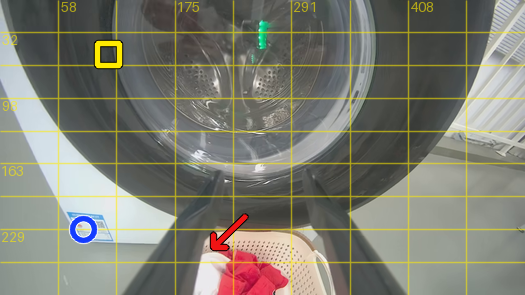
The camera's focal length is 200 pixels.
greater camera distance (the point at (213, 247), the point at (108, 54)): the point at (213, 247)
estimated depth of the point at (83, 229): 44 centimetres
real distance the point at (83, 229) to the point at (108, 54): 42 centimetres
